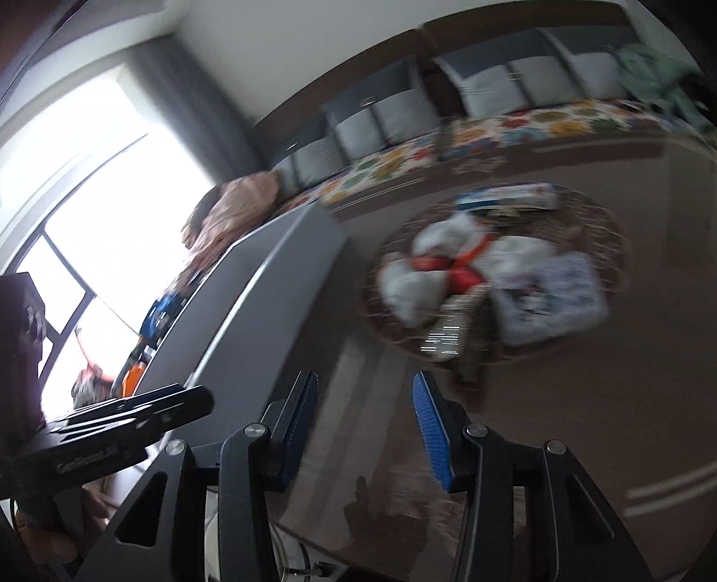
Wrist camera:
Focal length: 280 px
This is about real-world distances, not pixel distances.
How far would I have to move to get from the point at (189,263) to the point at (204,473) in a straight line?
140.6 cm or so.
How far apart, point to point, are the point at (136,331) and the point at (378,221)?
Straight line: 316.7 cm.
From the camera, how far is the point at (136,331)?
Approximately 231.3 cm.
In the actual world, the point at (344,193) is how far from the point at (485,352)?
The distance is about 96.0 cm.
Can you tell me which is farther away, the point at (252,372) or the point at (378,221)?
Farther: the point at (378,221)
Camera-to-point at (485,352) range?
Somewhere near 22.6 cm.
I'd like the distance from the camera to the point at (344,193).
It's 103.0 cm away.
